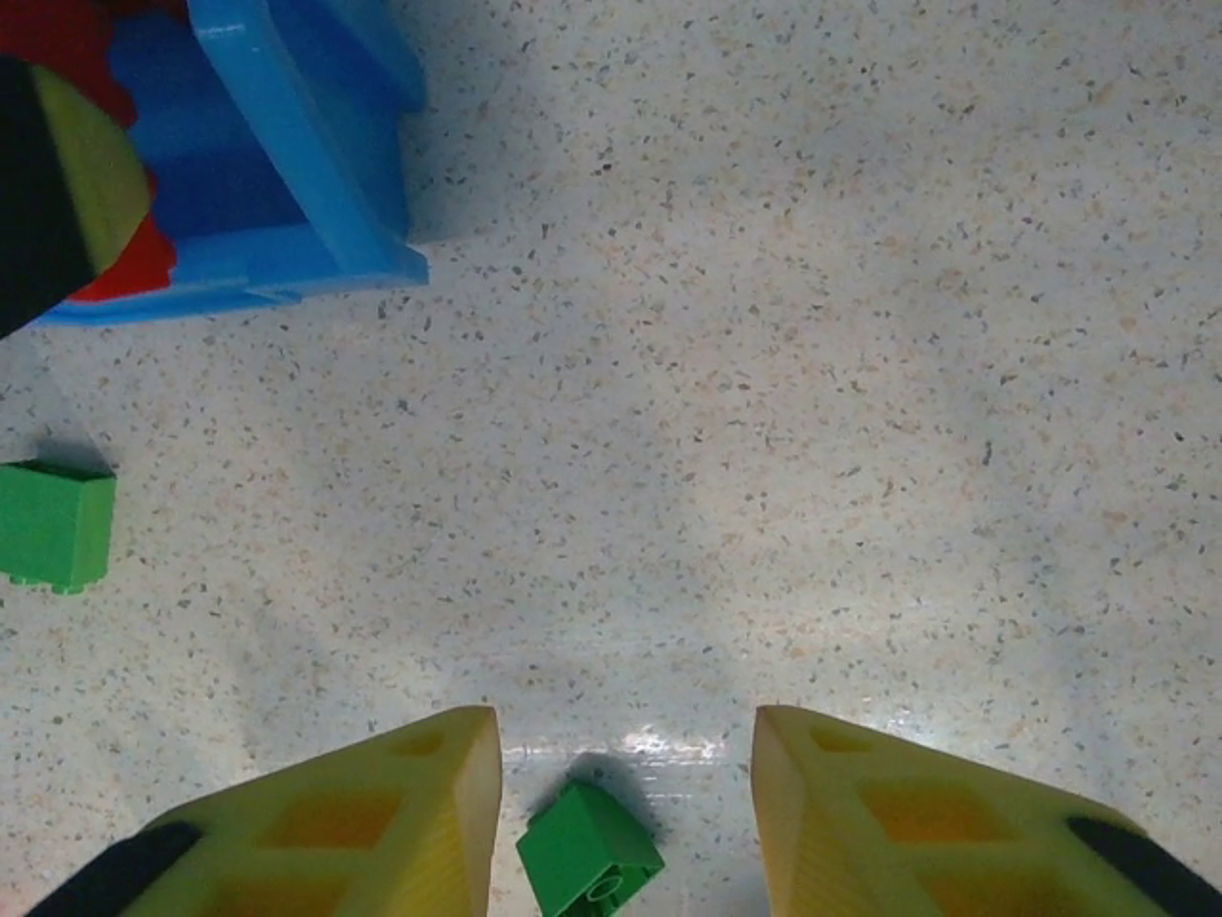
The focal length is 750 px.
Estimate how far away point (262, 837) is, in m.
0.063
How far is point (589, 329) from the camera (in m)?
0.244
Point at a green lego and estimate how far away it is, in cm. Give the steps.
Location: (58, 511)
Opposite edges: (48, 582), (59, 466)
Size in pixels = sqrt((59 - 48)**2 + (582 - 466)**2) = 117 px
Actual size ~ 4.0 cm
Depth = focal length * actual size / size in pixels = 750 * 4.0 / 117 = 25.6 cm
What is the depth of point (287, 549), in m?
0.262
